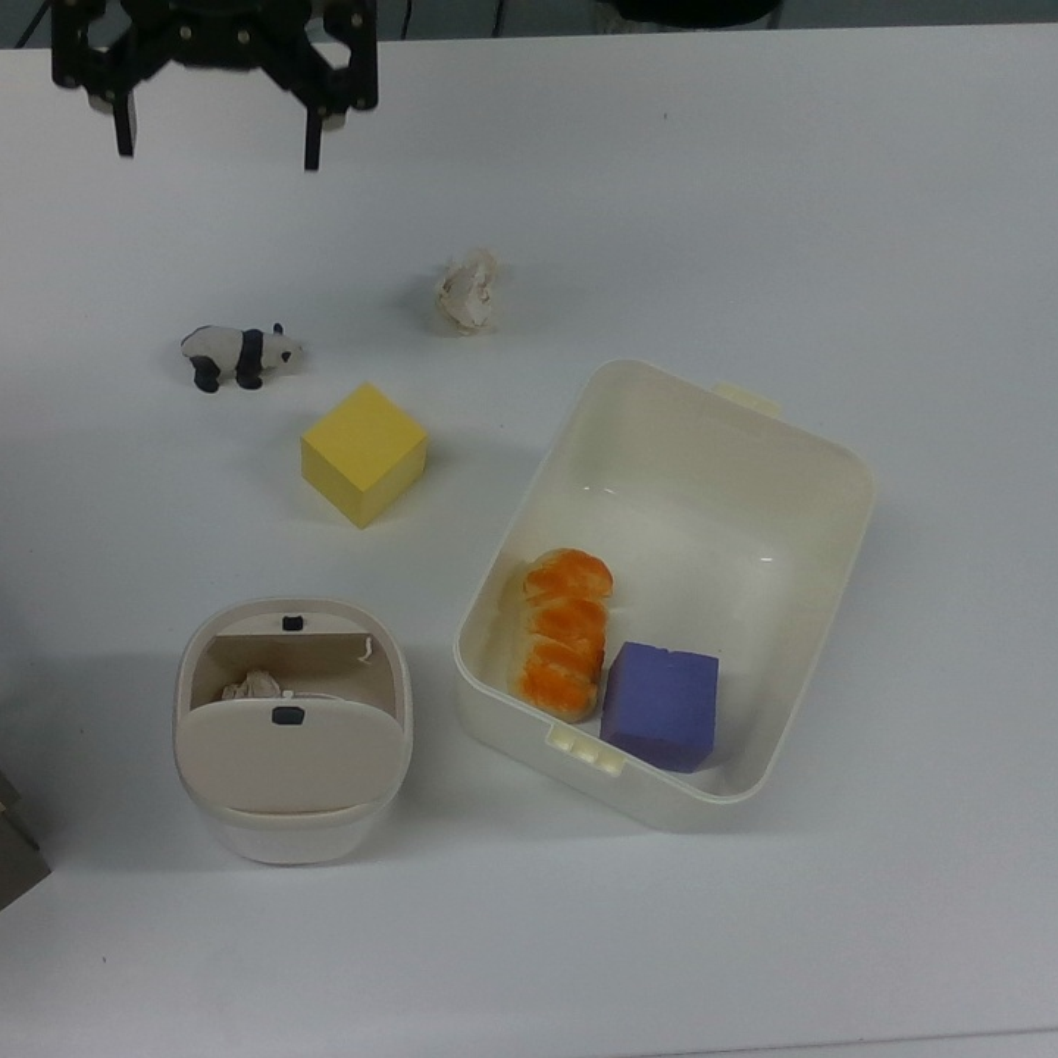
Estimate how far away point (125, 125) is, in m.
0.64
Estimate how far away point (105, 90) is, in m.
0.61
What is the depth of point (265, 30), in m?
0.58
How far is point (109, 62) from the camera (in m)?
0.61
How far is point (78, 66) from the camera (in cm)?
60.1
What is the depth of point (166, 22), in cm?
57.7
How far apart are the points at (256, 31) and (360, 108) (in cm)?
6.6
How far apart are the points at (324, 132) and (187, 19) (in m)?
0.10
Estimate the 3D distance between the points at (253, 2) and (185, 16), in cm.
4.4
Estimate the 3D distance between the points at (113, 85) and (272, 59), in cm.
7.9
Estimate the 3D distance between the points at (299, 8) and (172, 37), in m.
0.06
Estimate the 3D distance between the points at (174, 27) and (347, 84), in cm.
8.4
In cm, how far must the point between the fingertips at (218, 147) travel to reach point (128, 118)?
4.7
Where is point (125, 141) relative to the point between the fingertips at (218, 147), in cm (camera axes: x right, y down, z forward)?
-4.4, 0.2, -1.7
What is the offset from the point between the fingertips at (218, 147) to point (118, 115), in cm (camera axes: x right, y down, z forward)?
-4.4, -0.6, -3.3
